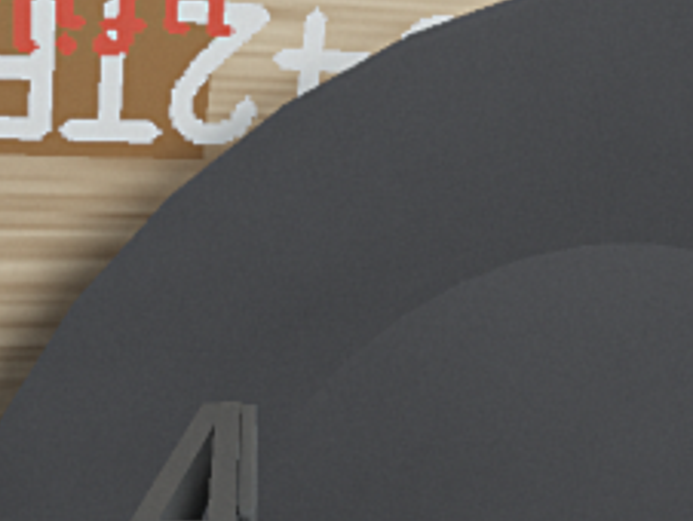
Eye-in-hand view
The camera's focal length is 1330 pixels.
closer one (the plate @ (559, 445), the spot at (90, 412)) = spot at (90, 412)
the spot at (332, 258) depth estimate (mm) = 238
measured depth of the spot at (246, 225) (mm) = 223
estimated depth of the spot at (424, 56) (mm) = 218
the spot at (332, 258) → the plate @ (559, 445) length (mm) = 74
